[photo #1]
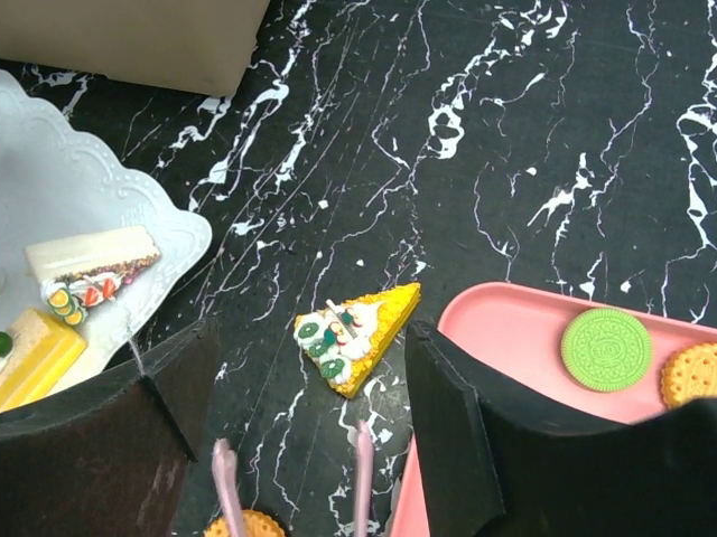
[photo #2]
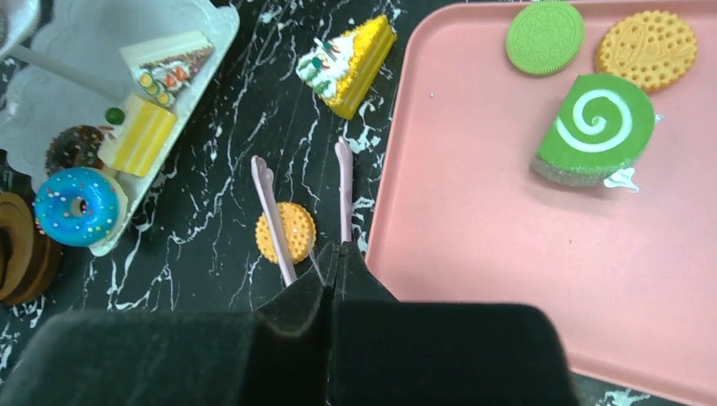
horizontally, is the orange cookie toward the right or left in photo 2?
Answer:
Right.
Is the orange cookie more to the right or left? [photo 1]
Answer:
Right.
